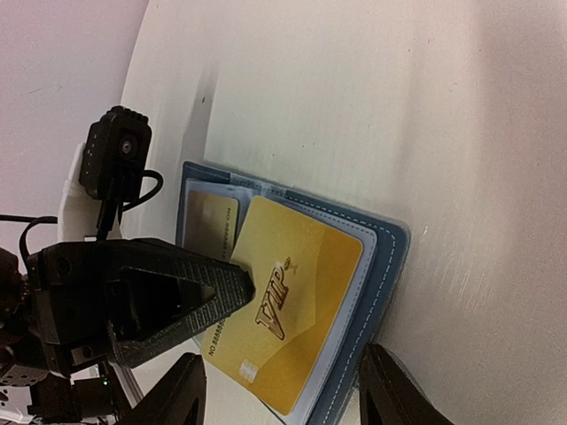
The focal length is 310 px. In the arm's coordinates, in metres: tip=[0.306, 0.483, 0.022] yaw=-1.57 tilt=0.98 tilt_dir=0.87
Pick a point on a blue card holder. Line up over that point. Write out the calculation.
Blue card holder: pixel (392, 243)
Spot straight below the gripper: (309, 355)
Error right in the picture: about 0.030 m
Error up in the picture: about 0.041 m
Picture right, in the arm's axes = (cos(yaw), sin(yaw)) = (cos(-1.57), sin(-1.57)) = (0.001, -1.000)
Picture up, in the arm's axes = (-sin(yaw), cos(yaw)) = (1.000, 0.001)
Move = error right * picture right + error up * picture up = 0.030 * (0.001, -1.000) + 0.041 * (1.000, 0.001) = (0.041, -0.030) m
Goal = tip + move = (0.306, 0.483) + (0.041, -0.030) = (0.347, 0.453) m
Distance to move = sqrt(0.041^2 + (-0.030)^2) = 0.051 m
Lined up to begin with (within 0.02 m)? 0.051 >= 0.02, so no
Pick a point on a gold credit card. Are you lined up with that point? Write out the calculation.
Gold credit card: pixel (299, 261)
Spot straight below the gripper: (309, 355)
Error right in the picture: about -0.006 m
Error up in the picture: about 0.035 m
Picture right, in the arm's axes = (cos(yaw), sin(yaw)) = (cos(-1.57), sin(-1.57)) = (0.001, -1.000)
Picture up, in the arm's axes = (-sin(yaw), cos(yaw)) = (1.000, 0.001)
Move = error right * picture right + error up * picture up = -0.006 * (0.001, -1.000) + 0.035 * (1.000, 0.001) = (0.035, 0.006) m
Goal = tip + move = (0.306, 0.483) + (0.035, 0.006) = (0.341, 0.489) m
Distance to move = sqrt(0.035^2 + 0.006^2) = 0.036 m
Lined up (within 0.02 m)? 0.036 >= 0.02, so no
